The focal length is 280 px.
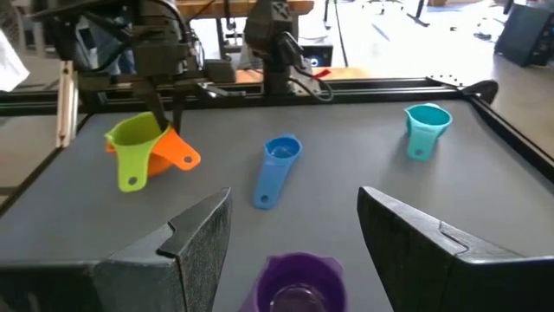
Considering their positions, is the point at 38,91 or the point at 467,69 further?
the point at 467,69

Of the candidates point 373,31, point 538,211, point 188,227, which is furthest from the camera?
point 373,31

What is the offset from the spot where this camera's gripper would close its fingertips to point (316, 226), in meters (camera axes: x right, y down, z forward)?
(0.037, 0.068, 0.222)

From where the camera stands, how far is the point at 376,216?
3.57 inches

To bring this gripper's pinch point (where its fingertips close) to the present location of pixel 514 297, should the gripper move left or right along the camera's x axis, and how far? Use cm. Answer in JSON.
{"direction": "right", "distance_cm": 2.8}

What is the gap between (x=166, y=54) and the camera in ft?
1.011

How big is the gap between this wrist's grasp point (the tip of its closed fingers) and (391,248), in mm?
37

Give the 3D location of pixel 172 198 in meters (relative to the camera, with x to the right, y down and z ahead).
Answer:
(-0.135, 0.061, 0.371)

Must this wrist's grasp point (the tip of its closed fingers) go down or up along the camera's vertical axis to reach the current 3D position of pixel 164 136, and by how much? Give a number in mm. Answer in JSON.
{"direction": "up", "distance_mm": 39}

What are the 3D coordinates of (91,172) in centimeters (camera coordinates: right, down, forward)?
(-27.0, 2.9, 41.1)

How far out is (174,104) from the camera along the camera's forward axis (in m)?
0.365

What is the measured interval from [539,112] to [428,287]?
272.4 centimetres

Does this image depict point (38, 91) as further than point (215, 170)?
Yes

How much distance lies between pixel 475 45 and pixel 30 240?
156.14 inches

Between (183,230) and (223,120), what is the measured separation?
455 millimetres

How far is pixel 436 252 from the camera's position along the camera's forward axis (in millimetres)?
63

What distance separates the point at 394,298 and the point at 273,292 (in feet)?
0.646

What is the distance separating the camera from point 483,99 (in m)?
0.541

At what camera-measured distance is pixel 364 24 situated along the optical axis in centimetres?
379.9

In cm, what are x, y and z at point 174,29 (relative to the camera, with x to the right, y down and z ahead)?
(-11.8, -14.3, 32.7)

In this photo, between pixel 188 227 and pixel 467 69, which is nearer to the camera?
pixel 188 227

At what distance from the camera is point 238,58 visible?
8.070 ft

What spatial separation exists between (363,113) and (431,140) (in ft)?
0.474

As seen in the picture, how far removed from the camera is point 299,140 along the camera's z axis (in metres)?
0.461

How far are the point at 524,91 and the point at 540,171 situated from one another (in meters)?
2.553

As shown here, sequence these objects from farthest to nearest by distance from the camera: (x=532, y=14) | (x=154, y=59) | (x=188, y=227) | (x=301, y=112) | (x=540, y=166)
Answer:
(x=532, y=14)
(x=301, y=112)
(x=540, y=166)
(x=154, y=59)
(x=188, y=227)

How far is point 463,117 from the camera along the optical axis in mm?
500
